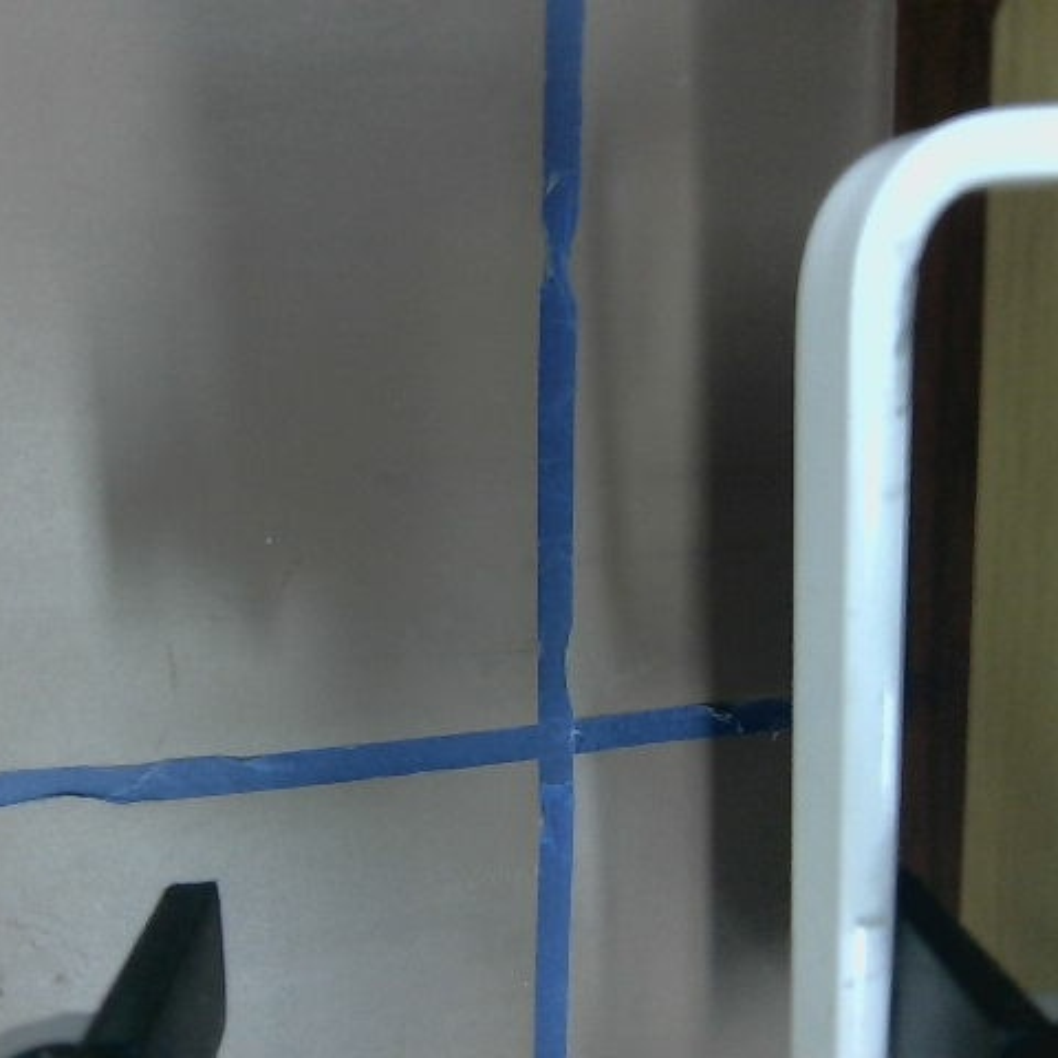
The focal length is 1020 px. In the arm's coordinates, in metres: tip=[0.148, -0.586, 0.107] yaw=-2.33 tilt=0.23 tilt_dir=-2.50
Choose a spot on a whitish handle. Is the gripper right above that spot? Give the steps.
Whitish handle: pixel (873, 221)
Going straight down, the gripper lands at: (398, 687)
Gap right in the image ≈ 0.049 m
Gap up in the image ≈ 0.102 m
Image right, in the arm's axes = (cos(yaw), sin(yaw)) = (cos(-2.33), sin(-2.33)) = (-0.688, -0.725)
Image up, in the arm's axes = (-sin(yaw), cos(yaw)) = (0.725, -0.688)
Move = gap right · image right + gap up · image up = 0.049 · (-0.688, -0.725) + 0.102 · (0.725, -0.688) = (0.040, -0.106) m
New position = tip + move = (0.148, -0.586) + (0.040, -0.106) = (0.188, -0.692) m
Distance to move = √(0.040² + (-0.106)²) = 0.113 m
Lined up (within 0.02 m)? 0.113 ≥ 0.02, so no
